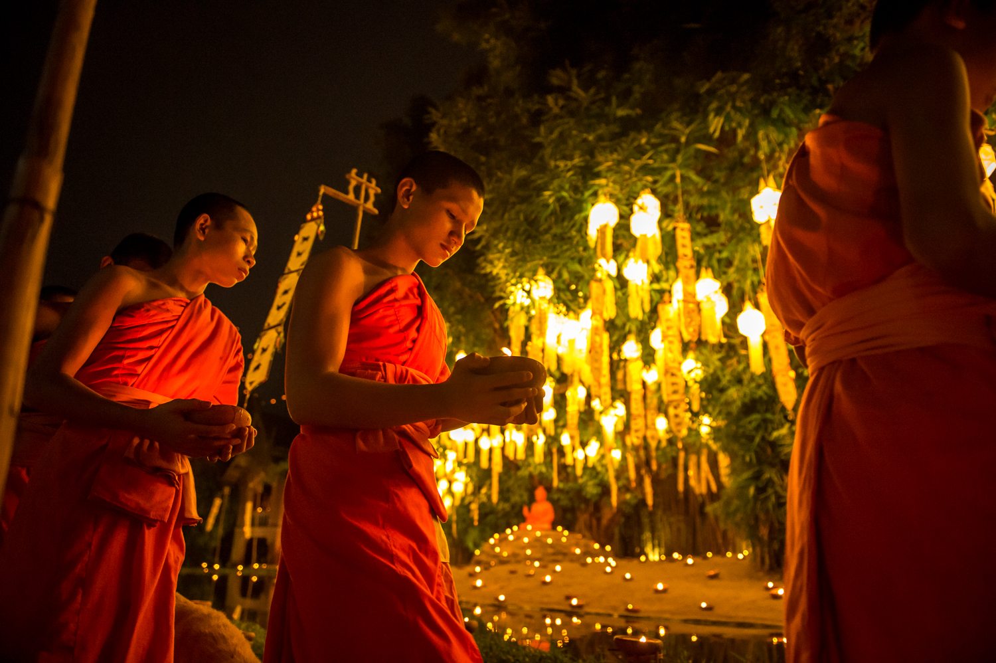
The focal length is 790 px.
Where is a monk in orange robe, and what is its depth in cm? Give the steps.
Location: (380, 440)
Edge pixels: (352, 659), (419, 157)
Size in the image = sqrt((419 - 352)**2 + (659 - 157)**2) = 506 px
Real size ~ 148.1 cm
Depth = focal length * real size / size in the image = 790 * 148.1 / 506 = 231.2 cm
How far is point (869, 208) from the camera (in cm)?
219.3
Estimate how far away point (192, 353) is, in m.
2.985
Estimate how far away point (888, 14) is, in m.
2.341
